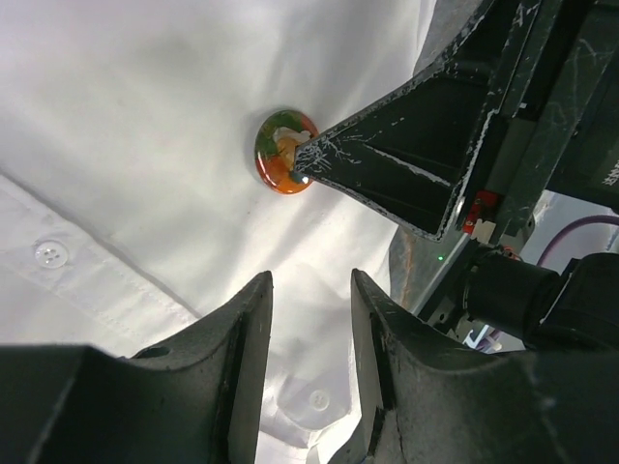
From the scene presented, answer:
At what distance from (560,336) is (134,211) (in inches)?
10.74

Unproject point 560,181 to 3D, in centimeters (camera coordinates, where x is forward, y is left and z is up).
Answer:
(13.8, -9.0, 1.9)

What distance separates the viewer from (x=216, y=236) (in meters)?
0.192

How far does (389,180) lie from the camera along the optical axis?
0.164 meters

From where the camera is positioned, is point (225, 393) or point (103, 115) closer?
point (225, 393)

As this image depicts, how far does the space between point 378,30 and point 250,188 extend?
116 millimetres

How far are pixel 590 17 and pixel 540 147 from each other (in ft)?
0.118

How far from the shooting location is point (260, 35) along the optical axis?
17.9 centimetres

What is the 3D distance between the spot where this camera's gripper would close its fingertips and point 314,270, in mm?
75

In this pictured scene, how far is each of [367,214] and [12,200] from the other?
172mm

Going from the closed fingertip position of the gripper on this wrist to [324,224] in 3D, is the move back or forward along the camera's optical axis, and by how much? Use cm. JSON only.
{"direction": "forward", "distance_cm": 7.3}

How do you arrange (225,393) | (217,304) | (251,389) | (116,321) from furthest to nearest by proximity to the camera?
(217,304) → (116,321) → (251,389) → (225,393)

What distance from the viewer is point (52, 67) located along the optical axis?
0.139m

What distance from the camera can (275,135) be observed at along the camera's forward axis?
0.635 ft

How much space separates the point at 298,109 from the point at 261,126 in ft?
0.076

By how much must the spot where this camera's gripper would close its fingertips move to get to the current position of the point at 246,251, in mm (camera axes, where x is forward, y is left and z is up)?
(53, 35, 9)

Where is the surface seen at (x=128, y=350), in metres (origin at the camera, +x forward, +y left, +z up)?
(0.179, 0.089, -0.055)

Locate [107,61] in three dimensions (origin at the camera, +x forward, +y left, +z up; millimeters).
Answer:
(148, 82, 68)

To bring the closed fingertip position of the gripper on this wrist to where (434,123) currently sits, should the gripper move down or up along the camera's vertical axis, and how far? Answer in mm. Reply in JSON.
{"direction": "up", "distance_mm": 61}

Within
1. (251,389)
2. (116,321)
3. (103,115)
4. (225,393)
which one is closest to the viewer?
(225,393)

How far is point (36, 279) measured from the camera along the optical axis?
15.2 cm

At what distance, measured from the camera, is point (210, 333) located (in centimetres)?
8.8

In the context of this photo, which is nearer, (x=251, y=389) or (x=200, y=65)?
(x=251, y=389)

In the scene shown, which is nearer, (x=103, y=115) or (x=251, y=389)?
(x=251, y=389)

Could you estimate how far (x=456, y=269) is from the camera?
32.9 centimetres

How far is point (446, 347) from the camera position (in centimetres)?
8.1

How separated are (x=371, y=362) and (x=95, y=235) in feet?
0.424
